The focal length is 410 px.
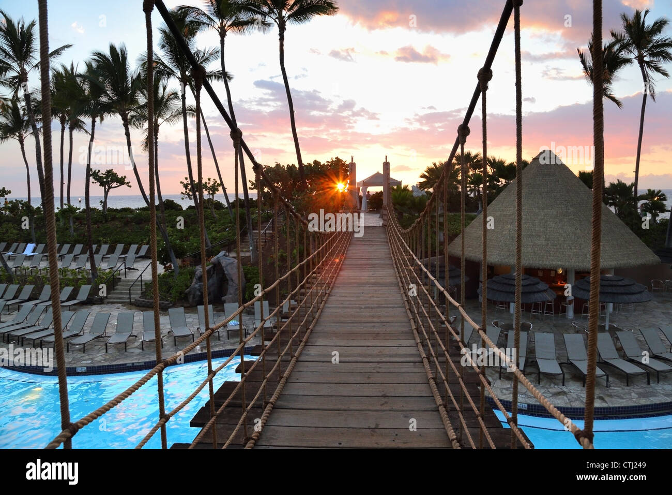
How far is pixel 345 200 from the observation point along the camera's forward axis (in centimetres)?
2036

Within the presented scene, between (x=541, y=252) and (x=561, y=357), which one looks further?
(x=541, y=252)

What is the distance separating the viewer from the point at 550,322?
11.4m

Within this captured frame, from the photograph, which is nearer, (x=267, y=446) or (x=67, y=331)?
(x=267, y=446)

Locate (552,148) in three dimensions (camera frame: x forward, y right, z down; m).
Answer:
(14.99, 7.98, -3.64)

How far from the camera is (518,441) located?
8.57 ft

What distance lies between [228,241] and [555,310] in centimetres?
1205

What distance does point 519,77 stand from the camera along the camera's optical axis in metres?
1.77

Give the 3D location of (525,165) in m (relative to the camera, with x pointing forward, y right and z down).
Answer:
(17.41, 8.12, -3.48)

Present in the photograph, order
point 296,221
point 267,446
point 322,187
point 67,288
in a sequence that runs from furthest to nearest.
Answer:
1. point 322,187
2. point 67,288
3. point 296,221
4. point 267,446

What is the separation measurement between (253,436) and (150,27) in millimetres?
2155

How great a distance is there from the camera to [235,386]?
2.78 metres

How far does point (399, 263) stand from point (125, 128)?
11.0m

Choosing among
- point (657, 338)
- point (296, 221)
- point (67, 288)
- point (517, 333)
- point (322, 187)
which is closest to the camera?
point (517, 333)

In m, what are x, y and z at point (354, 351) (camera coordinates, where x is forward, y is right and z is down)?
(3.76, 0.17, 0.96)

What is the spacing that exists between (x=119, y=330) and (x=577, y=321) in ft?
39.1

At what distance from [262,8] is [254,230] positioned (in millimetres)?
8729

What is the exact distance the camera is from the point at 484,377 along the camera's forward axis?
2062mm

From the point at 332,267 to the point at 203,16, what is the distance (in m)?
11.9

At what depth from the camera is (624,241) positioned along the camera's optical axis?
13.7 meters

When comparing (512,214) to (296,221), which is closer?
(296,221)

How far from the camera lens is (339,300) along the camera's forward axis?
573cm

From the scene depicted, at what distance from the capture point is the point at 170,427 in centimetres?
711
